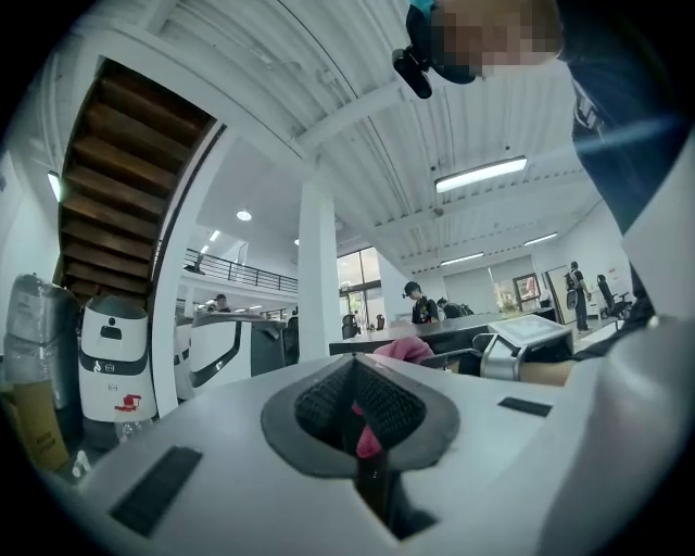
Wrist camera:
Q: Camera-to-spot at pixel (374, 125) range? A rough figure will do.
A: 123cm.
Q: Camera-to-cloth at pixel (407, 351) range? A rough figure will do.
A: 17cm.
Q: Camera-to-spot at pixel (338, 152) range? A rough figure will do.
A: 150cm.
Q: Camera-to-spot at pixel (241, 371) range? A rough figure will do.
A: 86cm.
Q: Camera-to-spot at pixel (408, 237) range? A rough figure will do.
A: 337cm.
